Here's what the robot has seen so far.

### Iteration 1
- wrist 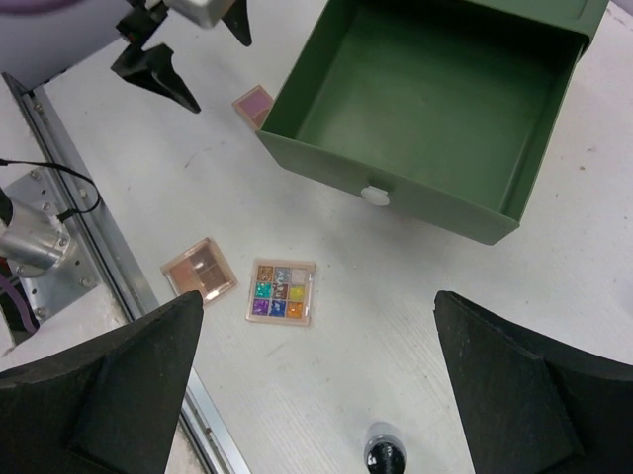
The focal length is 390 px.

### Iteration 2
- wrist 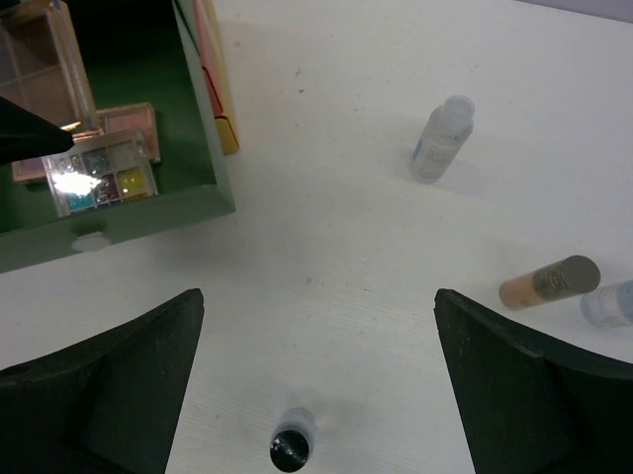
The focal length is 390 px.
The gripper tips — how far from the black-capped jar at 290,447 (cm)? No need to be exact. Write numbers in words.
nineteen centimetres
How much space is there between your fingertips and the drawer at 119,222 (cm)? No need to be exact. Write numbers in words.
sixteen centimetres

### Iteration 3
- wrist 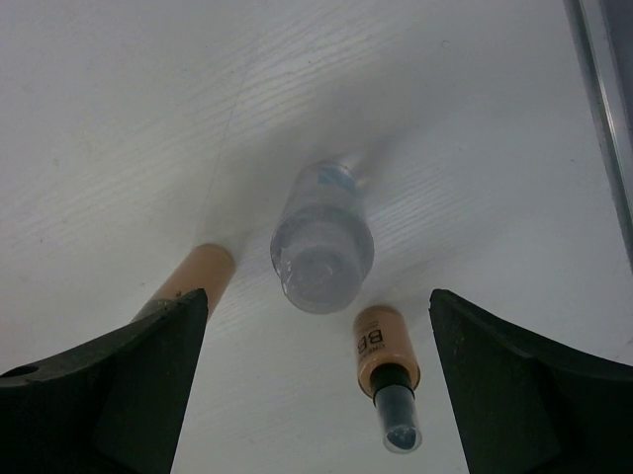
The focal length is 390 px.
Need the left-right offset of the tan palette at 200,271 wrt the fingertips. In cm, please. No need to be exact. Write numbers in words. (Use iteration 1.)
left by fourteen centimetres
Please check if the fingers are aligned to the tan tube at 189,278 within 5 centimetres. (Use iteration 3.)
no
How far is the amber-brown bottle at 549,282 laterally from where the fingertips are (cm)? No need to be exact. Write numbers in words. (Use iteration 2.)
right by nineteen centimetres
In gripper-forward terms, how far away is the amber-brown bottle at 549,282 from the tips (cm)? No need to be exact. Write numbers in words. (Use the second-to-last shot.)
ten centimetres
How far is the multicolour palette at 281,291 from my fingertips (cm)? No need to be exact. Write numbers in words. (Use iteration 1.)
twenty-nine centimetres
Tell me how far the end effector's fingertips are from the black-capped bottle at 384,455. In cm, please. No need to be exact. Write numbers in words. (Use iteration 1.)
twenty-one centimetres
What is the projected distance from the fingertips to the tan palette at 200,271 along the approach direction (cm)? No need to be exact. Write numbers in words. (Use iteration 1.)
nineteen centimetres
